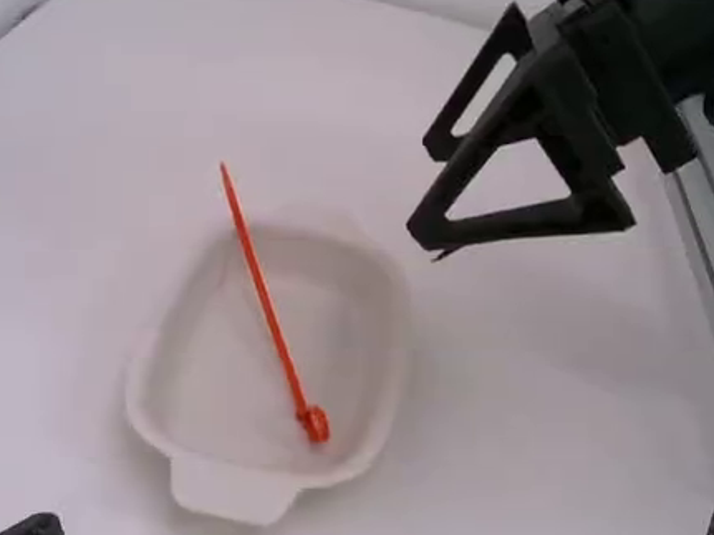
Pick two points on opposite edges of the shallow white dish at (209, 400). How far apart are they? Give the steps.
Real size ≈ 14.6 cm
Edge pixels: (143, 345), (399, 400)
Apparent size = sqrt((399 - 143)^2 + (400 - 345)^2) = 262 px
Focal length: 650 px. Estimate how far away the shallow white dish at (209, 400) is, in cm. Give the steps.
Distance from the camera = focal length * real size / apparent size = 650 * 14.6 / 262 = 36.2 cm
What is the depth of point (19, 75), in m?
0.566
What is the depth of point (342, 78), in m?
0.677
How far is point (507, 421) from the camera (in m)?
0.420
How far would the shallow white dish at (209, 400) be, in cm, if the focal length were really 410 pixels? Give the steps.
Distance from the camera = focal length * real size / apparent size = 410 * 14.6 / 262 = 22.8 cm
